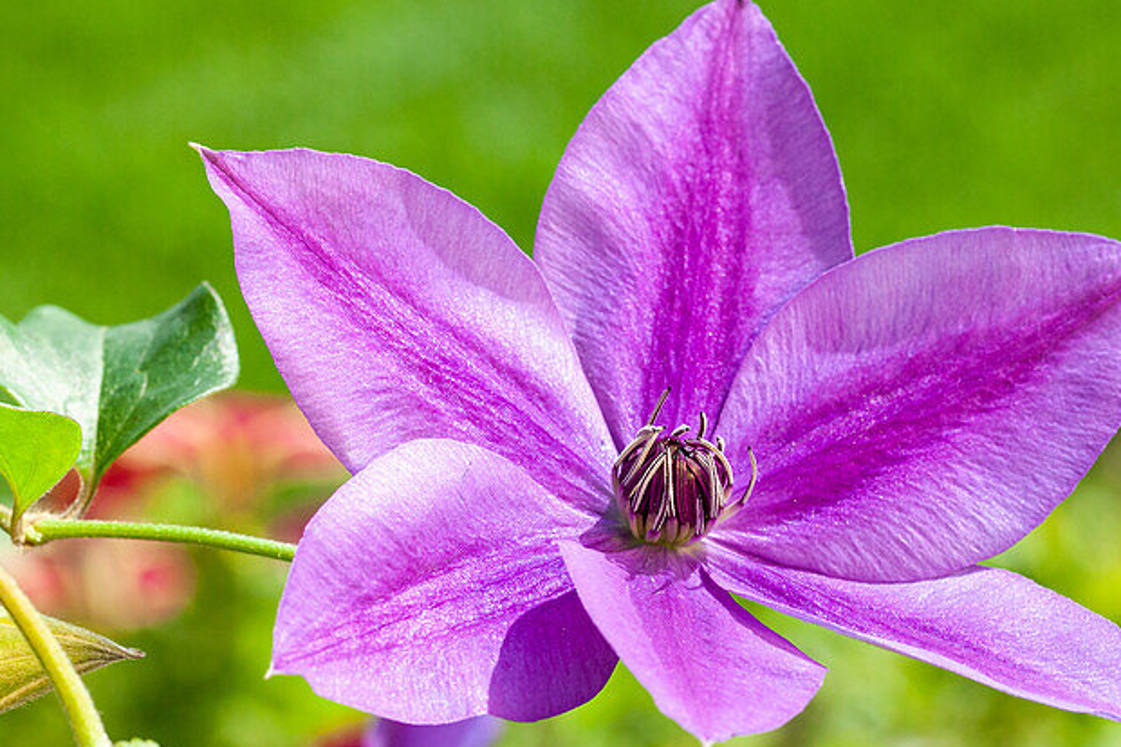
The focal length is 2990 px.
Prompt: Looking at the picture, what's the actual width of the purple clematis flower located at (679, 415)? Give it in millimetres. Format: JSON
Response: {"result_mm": 115}

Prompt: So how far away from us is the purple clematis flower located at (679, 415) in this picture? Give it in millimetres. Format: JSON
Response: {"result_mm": 451}

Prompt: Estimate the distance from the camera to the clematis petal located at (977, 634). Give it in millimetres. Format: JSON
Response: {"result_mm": 415}

